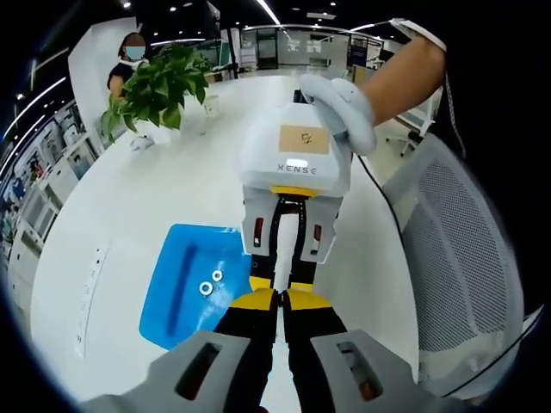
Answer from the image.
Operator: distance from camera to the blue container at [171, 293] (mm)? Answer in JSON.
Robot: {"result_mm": 201}
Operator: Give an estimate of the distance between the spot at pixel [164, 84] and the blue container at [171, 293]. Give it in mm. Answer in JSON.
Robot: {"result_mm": 453}
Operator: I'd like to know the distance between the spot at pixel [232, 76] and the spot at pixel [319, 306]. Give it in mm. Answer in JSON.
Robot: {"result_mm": 1926}
